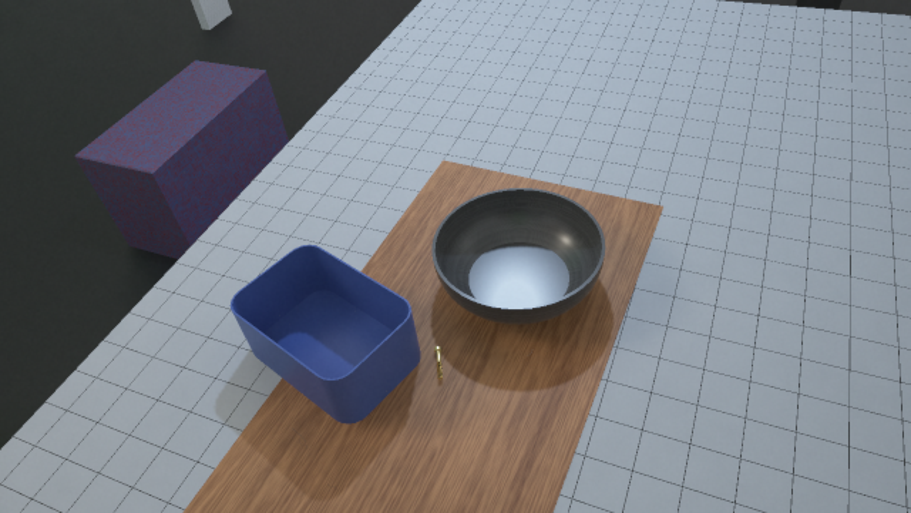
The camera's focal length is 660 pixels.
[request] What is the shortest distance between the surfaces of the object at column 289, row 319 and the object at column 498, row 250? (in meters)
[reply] 0.05 m
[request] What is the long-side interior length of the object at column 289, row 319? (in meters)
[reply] 0.16 m
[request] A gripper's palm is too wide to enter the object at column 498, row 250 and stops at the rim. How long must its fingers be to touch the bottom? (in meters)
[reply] 0.05 m
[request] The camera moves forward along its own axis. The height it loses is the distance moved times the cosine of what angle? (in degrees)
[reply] 45 deg
